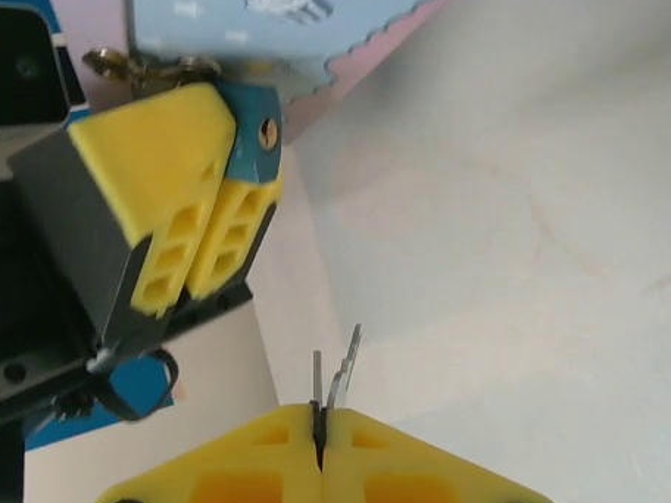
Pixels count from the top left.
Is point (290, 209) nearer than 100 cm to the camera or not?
Yes
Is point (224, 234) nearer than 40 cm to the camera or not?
Yes
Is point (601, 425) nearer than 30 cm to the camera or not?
Yes
